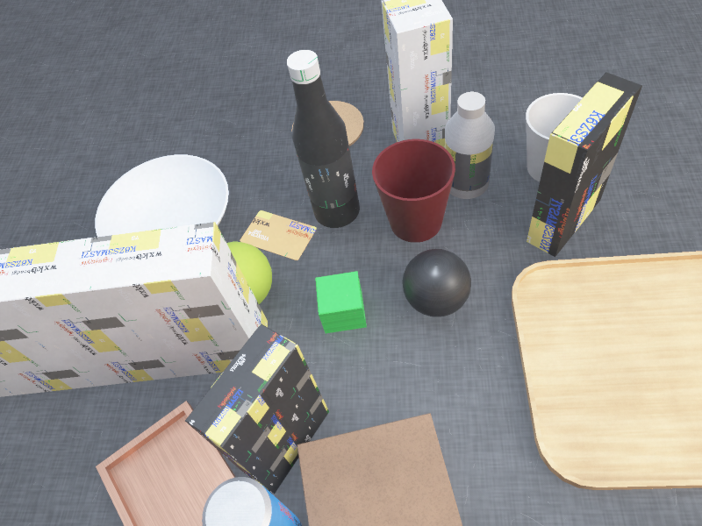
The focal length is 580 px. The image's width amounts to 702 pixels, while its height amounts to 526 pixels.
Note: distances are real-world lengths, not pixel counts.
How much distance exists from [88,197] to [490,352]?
1.931ft

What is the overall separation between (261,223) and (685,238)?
0.507 metres

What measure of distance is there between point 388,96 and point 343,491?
0.565m

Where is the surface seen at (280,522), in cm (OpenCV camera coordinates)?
(-5.5, 20.3, 44.9)

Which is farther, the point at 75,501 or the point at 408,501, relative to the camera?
the point at 75,501

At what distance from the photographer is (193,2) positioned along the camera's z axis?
1058mm

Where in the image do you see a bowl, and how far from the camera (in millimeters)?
(163, 196), 790 millimeters

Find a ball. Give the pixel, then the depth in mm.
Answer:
(436, 282), 587 mm

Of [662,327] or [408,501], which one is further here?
[662,327]

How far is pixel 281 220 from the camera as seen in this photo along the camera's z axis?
746 millimetres

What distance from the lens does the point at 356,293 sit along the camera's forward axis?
2.025 feet

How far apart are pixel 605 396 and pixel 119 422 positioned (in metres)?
0.504

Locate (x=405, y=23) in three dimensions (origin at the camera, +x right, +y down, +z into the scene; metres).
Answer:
(0.059, -0.257, 0.616)

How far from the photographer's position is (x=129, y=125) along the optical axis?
889mm

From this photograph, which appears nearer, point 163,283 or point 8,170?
point 163,283

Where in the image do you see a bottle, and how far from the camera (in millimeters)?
(322,145), 612 millimeters

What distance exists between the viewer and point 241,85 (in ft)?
2.980

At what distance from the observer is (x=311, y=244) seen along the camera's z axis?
0.720 metres

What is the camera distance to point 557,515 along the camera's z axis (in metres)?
0.518

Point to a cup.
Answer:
[414,180]

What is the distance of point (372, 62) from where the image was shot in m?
0.899
